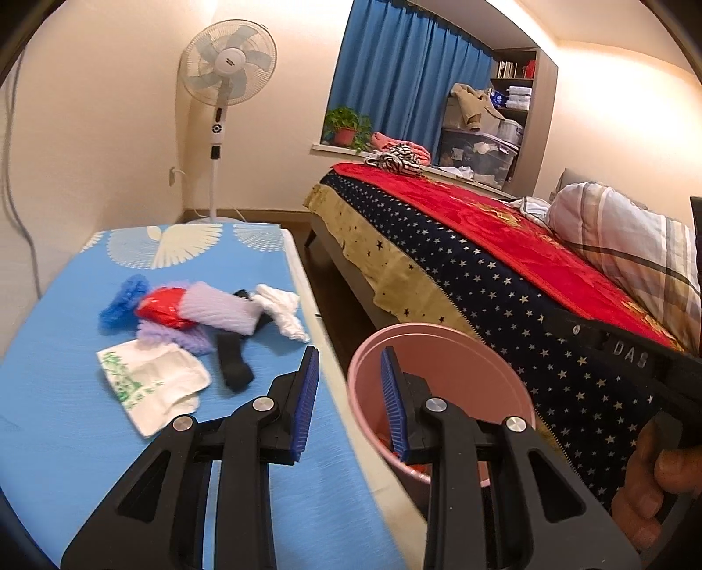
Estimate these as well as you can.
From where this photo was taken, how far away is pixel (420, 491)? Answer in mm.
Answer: Maybe 187 mm.
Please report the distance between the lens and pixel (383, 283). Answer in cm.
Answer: 60.5 cm, roughly.
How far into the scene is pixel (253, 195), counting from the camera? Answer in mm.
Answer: 1458 mm from the camera.
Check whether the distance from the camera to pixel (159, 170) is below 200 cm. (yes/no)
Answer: Yes
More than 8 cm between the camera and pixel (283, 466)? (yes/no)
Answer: Yes
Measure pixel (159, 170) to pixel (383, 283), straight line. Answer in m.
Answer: Just about 0.998 m.
